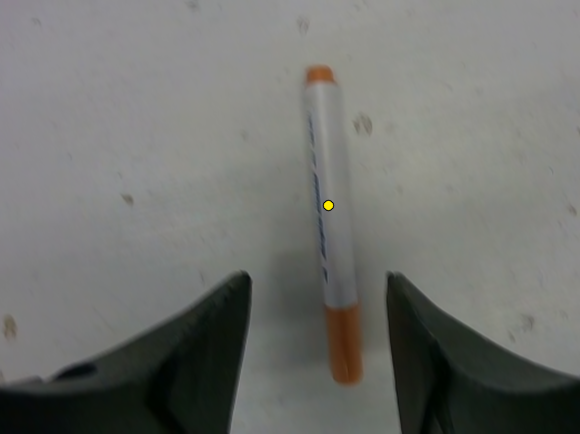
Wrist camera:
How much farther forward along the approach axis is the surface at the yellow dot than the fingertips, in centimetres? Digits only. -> 3.5
